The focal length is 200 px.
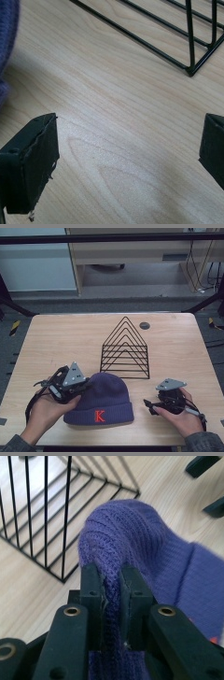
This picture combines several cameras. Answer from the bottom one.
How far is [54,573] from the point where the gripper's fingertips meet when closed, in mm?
180

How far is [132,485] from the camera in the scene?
34.8 centimetres

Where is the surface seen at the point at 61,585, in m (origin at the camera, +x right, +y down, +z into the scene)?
(-0.068, 0.023, 0.268)

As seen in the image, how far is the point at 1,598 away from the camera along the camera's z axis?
264 millimetres

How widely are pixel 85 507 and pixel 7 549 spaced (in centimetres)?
14.3

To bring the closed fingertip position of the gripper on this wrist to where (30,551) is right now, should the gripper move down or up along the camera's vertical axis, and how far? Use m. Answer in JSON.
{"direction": "up", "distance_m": 0.032}

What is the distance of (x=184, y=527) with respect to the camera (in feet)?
0.979

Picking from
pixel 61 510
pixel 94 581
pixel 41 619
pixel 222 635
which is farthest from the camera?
pixel 61 510

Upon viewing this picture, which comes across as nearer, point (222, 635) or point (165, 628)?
point (165, 628)

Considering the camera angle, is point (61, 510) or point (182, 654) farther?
point (61, 510)

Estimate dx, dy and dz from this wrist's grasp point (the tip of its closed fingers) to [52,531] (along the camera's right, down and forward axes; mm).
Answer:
(-90, -66, 200)

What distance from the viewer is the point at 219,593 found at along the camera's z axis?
0.741 ft

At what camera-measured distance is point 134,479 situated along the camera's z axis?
0.353 metres

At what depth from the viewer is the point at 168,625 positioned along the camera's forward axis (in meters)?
0.065

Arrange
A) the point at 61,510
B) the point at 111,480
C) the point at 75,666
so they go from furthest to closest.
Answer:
the point at 111,480 > the point at 61,510 > the point at 75,666

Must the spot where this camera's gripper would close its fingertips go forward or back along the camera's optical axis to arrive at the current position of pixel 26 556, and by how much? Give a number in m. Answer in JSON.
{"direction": "forward", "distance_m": 0.180}

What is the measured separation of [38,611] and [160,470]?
0.304 metres

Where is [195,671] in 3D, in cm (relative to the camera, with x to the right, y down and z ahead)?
(1.9, 2.4, 4.9)

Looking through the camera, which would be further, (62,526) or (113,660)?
(62,526)

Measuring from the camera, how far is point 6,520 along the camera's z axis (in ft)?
1.090

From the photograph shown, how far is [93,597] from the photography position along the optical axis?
7.7cm

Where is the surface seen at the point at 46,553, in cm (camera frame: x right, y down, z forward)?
(-9.3, -2.0, 27.7)

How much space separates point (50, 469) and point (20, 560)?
0.686 ft

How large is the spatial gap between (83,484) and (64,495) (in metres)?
0.040

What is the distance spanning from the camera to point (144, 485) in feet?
1.134

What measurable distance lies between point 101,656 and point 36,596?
0.197 metres

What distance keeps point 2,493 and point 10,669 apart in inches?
16.09
